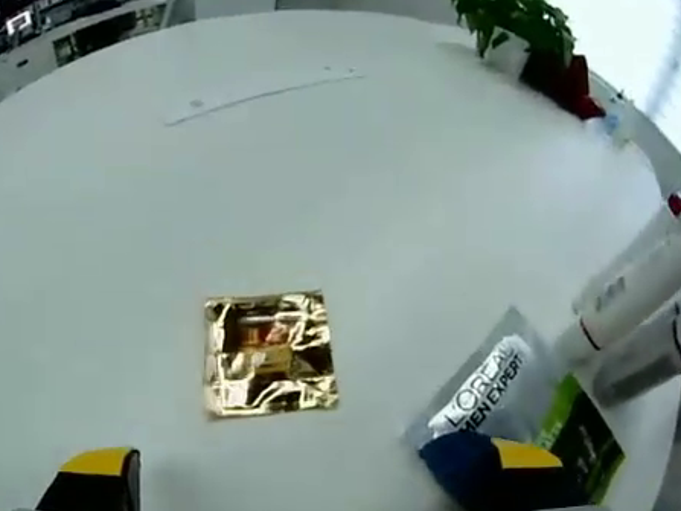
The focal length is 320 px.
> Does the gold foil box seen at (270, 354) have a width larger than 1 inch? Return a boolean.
True
